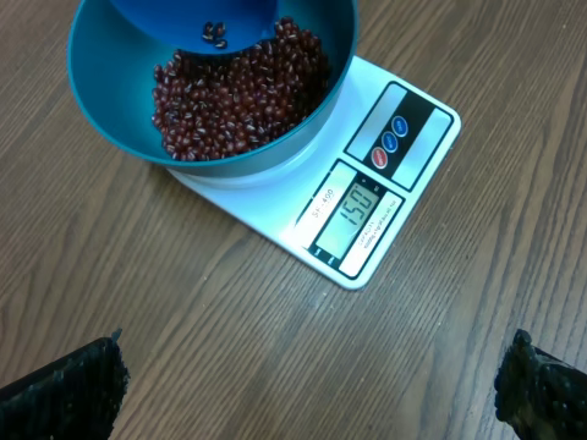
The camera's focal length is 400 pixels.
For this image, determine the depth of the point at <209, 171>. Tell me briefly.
The camera is 21.8 centimeters from the point at <209, 171>.
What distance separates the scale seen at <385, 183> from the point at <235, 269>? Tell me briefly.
It's about 12.4 centimeters.
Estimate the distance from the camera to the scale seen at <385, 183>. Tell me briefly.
About 27.5 centimeters.
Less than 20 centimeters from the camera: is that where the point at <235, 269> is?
No
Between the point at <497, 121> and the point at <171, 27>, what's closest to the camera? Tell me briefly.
Should be the point at <171, 27>.
